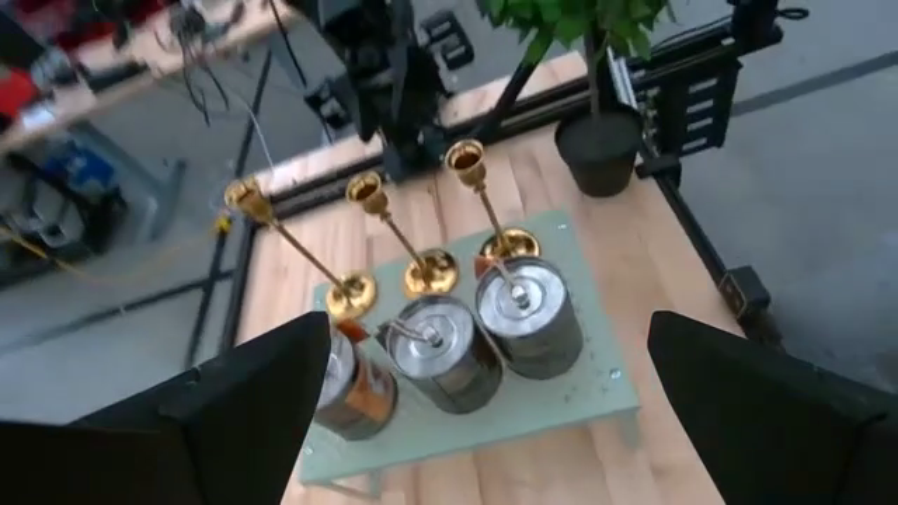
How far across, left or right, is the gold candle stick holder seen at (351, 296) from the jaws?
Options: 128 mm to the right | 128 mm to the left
128 mm to the left
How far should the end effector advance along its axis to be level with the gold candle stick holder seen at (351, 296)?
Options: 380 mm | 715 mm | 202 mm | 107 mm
380 mm
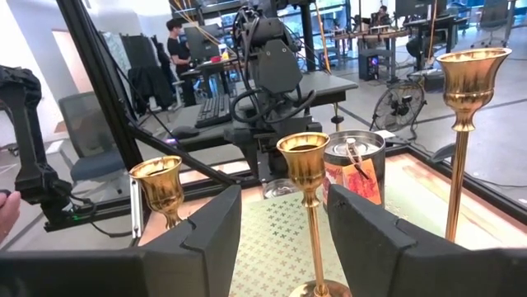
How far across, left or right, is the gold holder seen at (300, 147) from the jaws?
14 mm to the right
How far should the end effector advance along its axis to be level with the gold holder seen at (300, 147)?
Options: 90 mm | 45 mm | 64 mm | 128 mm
64 mm
